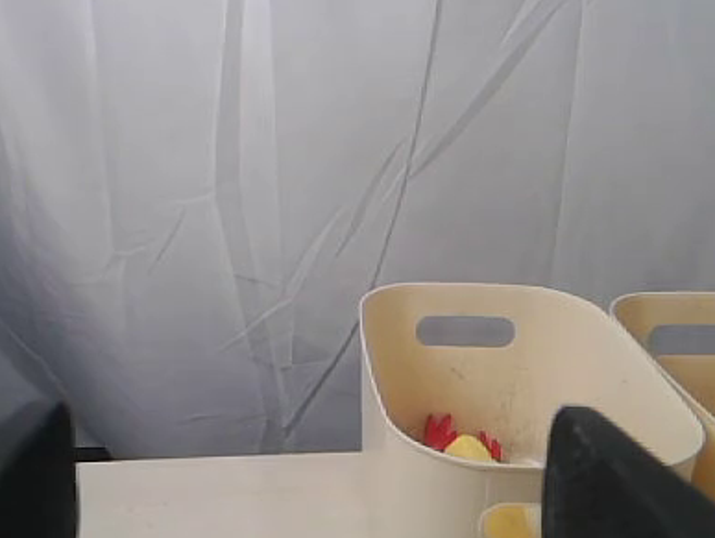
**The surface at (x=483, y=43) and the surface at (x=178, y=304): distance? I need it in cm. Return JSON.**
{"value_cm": 36.4}

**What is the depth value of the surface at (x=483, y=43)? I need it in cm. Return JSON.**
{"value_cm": 77.3}

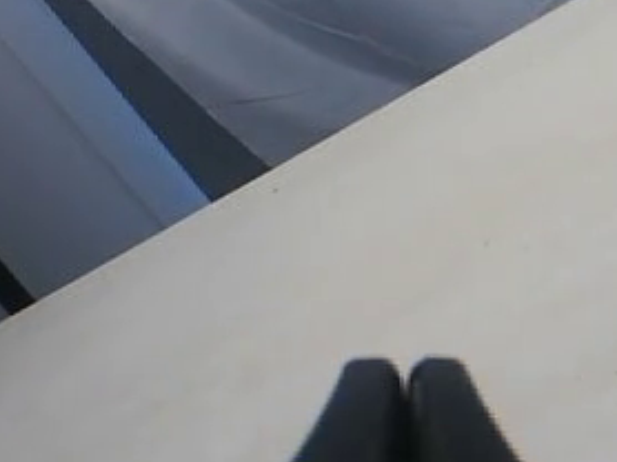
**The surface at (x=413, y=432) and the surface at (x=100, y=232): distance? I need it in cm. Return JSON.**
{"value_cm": 110.3}

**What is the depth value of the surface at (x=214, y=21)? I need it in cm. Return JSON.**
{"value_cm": 96.4}

